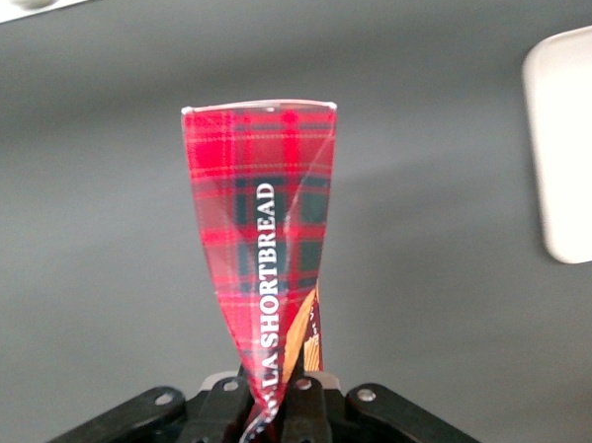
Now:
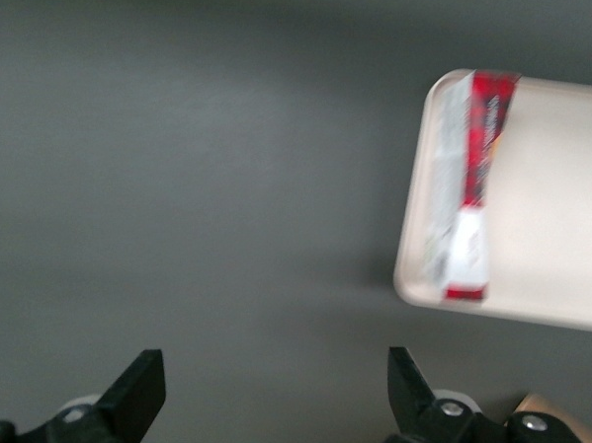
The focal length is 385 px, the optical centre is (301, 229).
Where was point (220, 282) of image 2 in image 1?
[383, 312]
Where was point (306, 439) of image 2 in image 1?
[507, 423]
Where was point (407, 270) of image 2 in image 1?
[554, 238]
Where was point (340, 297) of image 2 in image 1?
[498, 285]
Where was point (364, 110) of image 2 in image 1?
[465, 106]
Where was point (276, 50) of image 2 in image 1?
[365, 83]
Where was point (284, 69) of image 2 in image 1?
[378, 97]
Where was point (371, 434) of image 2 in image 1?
[567, 398]
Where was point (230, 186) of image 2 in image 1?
[364, 223]
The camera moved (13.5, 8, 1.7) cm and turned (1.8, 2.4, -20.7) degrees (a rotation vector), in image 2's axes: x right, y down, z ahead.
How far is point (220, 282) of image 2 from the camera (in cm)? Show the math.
In image 1: (383, 312)
Lens distortion: small
With the camera's turn undone = (383, 312) rotated by (-1.8, -2.4, 20.7) degrees = (330, 345)
Parallax in x = 330 - 220 = 110 px
Pixels from centre = 330 - 301 = 29 px
Depth = (focal length × move right - pixels from centre × move ahead) / parallax = (385 × 13.5 - 29 × 1.7) / 110 = (5197.5 - 49.3) / 110 = 5148.2 / 110 = 46.8 cm
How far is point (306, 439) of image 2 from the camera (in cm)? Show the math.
In image 1: (507, 423)
Lens distortion: small
With the camera's turn undone = (507, 423) rotated by (-1.8, -2.4, 20.7) degrees = (407, 493)
Parallax in x = 407 - 306 = 101 px
Pixels from centre = 407 - 301 = 106 px
Depth = (focal length × move right - pixels from centre × move ahead) / parallax = (385 × 13.5 - 106 × 1.7) / 101 = (5197.5 - 180.2) / 101 = 5017.3 / 101 = 49.7 cm
